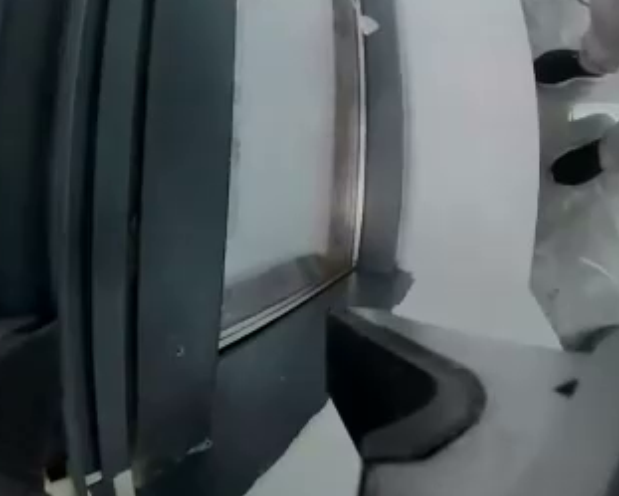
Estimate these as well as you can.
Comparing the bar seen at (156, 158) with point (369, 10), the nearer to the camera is the bar seen at (156, 158).
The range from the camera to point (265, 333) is 36.9 cm.
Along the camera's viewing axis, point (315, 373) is 30.4 cm out.
